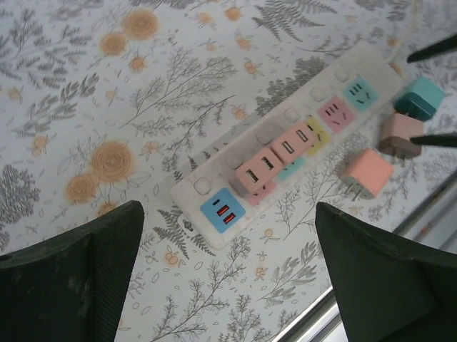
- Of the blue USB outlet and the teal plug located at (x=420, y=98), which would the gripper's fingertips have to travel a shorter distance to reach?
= blue USB outlet
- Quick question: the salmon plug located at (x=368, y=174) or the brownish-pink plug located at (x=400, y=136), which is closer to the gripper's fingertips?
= salmon plug
